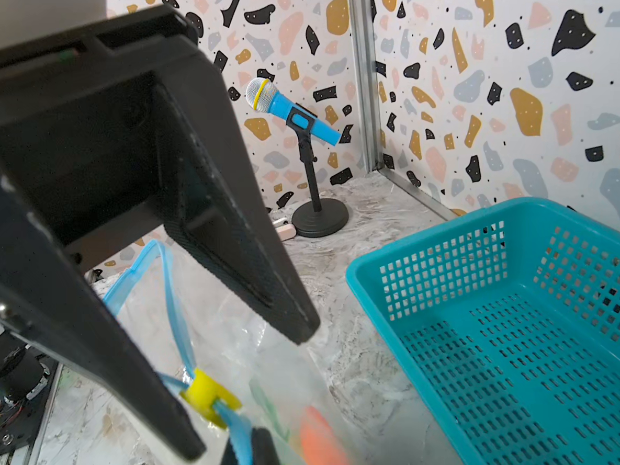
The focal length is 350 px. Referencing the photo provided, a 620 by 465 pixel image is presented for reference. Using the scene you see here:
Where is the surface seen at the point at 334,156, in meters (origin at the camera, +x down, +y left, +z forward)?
(-0.167, -0.049, 0.869)

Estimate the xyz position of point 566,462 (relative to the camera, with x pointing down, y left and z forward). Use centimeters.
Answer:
(19.3, -22.3, 35.0)

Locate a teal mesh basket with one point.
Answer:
(352, 272)

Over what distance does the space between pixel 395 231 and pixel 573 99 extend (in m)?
0.286

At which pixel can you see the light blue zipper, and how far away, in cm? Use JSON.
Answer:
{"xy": [242, 437], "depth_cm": 8.2}

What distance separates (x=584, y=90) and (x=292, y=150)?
51.2 centimetres

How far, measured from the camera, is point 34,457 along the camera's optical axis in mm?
407

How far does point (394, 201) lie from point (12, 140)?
0.705m

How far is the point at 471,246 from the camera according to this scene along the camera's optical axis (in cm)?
48.6

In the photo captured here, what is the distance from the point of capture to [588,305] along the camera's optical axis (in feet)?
1.454

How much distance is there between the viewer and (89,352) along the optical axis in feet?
0.214

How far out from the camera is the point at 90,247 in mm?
112

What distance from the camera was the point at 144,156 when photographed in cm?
11.1

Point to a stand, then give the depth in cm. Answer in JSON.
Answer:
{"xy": [308, 154], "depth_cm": 65.0}

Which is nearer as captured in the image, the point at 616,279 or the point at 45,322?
the point at 45,322

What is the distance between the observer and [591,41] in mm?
415

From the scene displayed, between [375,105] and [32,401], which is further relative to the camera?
[375,105]

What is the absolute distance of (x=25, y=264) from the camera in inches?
2.47

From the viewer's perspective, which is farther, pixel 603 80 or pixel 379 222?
pixel 379 222

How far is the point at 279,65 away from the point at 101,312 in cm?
75.0

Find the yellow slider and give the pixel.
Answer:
(211, 397)
